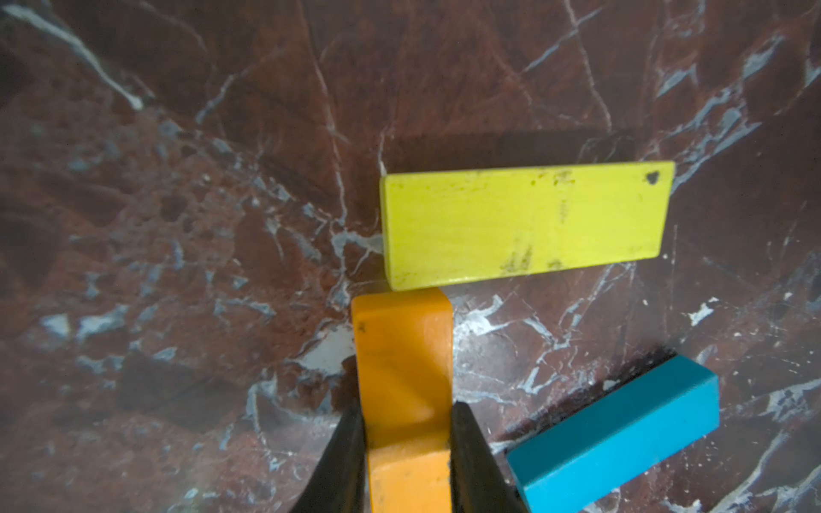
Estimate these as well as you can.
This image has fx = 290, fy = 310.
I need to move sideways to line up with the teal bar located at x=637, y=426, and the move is 9.0 cm right.
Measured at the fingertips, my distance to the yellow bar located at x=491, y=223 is 6.5 cm.
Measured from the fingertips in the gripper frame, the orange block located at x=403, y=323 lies 0.2 cm left, 3.6 cm up and 0.1 cm forward.
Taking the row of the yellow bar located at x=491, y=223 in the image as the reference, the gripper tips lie below it.
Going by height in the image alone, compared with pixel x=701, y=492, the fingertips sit higher.
